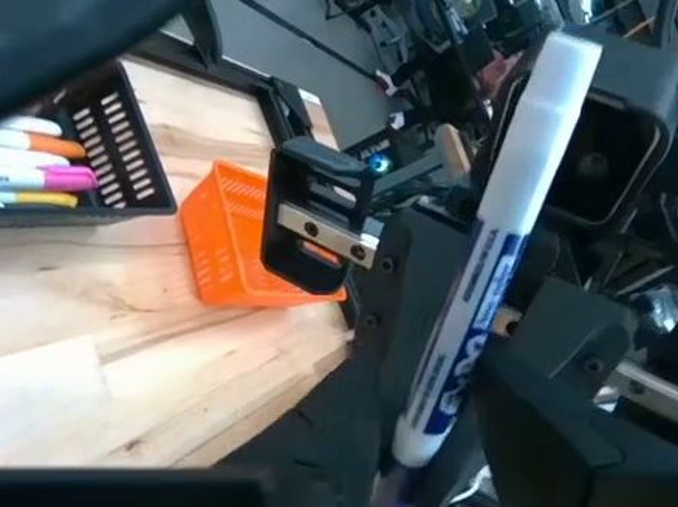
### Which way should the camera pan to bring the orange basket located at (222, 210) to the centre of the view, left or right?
left

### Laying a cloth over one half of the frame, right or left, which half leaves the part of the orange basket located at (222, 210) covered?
left

